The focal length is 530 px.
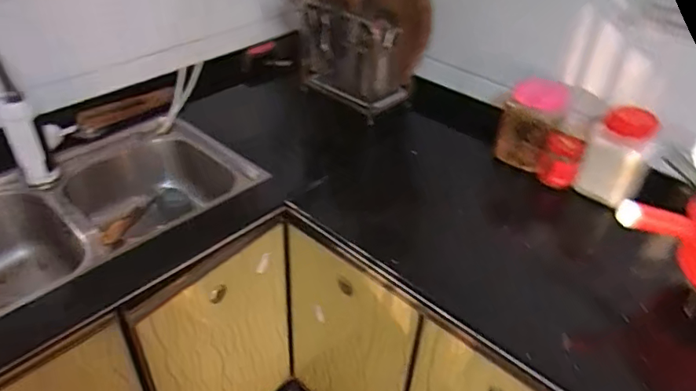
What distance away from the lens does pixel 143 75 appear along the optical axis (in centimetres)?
139.7

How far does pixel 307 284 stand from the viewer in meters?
1.29

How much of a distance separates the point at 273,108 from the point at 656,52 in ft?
2.87

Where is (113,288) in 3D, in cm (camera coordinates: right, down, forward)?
(-38.8, 15.4, 86.0)

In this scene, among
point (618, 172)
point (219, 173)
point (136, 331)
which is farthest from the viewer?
point (219, 173)

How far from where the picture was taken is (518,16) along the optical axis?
4.876 feet

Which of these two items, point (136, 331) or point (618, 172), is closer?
point (136, 331)

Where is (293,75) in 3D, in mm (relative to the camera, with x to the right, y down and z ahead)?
(-153, -333, 1480)

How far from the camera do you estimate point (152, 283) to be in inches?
34.88

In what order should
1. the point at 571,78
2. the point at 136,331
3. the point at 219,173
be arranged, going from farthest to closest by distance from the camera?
the point at 219,173 > the point at 571,78 > the point at 136,331

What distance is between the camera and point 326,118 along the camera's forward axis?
1.43 meters

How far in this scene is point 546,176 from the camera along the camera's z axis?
42.90 inches

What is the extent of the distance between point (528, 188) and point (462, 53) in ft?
1.64

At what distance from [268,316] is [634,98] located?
918 millimetres

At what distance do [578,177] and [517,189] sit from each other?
0.629 feet

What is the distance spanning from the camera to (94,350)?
90.1 centimetres

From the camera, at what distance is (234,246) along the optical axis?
1.02 meters

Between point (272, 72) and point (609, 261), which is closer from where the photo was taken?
point (609, 261)

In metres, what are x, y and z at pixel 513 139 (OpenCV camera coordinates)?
(0.366, -0.124, 1.182)

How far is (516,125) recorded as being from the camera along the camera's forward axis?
115.7cm

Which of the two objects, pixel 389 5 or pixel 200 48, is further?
pixel 200 48

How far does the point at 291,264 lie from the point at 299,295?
108mm

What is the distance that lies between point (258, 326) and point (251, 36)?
2.729 feet
